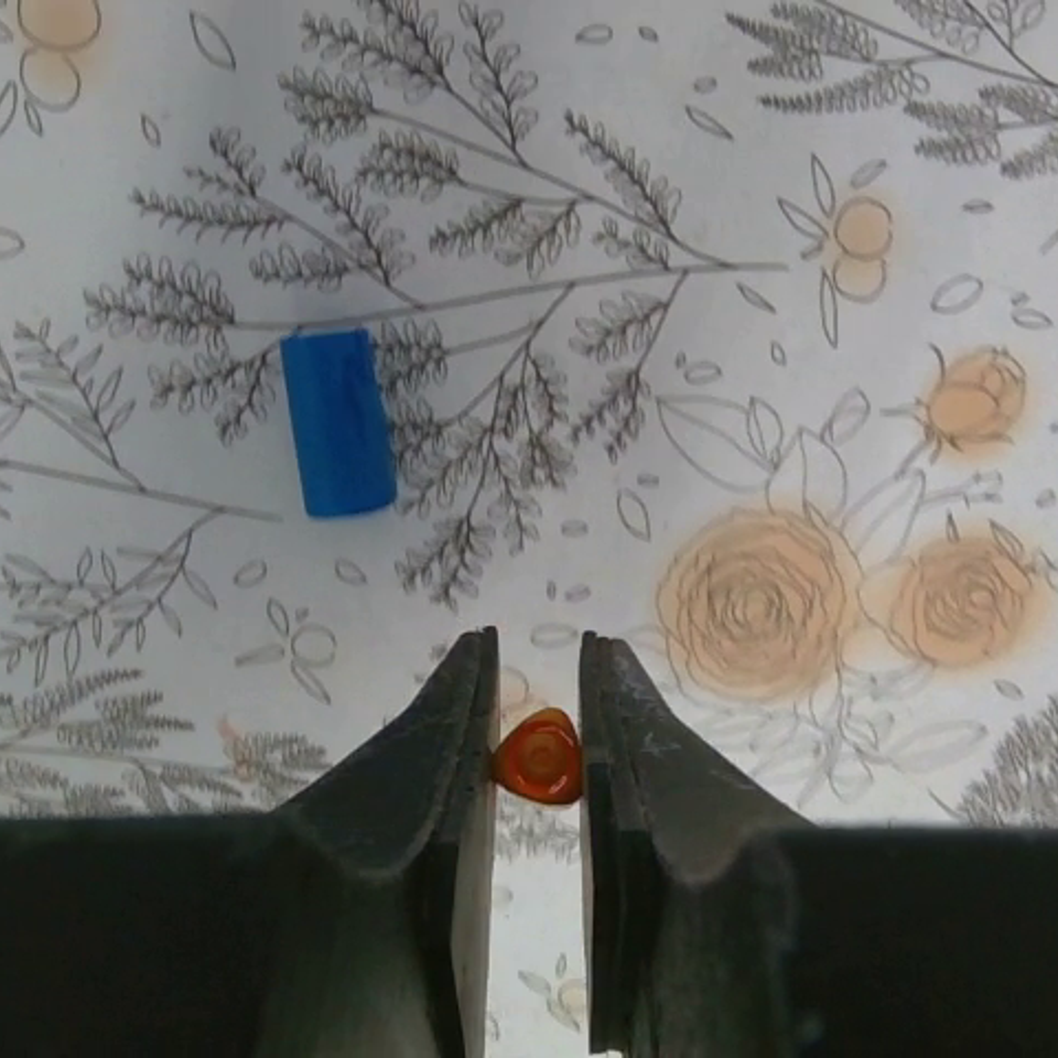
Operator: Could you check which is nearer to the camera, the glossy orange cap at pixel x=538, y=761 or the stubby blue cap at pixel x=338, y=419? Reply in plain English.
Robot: The glossy orange cap, by the look of it.
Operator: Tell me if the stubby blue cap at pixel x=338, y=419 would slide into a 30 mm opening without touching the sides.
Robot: yes
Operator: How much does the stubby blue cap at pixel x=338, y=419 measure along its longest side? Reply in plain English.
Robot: My estimate is 31 mm.
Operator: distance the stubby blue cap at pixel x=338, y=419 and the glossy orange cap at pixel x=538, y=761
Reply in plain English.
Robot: About 69 mm apart.
